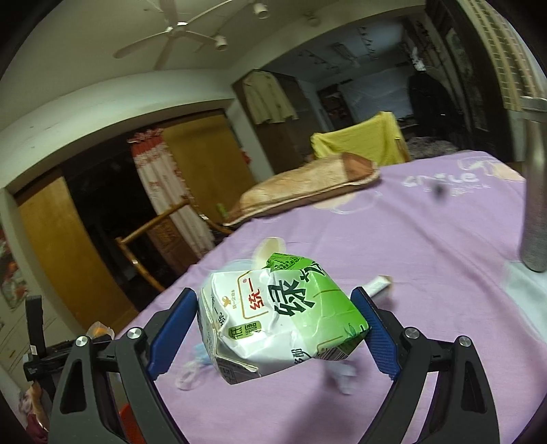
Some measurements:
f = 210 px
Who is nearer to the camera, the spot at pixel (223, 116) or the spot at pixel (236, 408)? the spot at pixel (236, 408)
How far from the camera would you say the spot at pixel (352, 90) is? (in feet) ~12.7 feet
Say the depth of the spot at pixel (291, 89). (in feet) ~8.5 feet
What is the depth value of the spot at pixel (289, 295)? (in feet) ~0.3 feet
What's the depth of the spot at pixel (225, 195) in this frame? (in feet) ~8.0 feet
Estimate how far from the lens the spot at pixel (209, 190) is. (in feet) ~7.4 feet
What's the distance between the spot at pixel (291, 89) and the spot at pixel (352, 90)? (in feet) ~7.7 feet
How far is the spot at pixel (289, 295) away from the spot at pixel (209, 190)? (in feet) ~7.7 feet
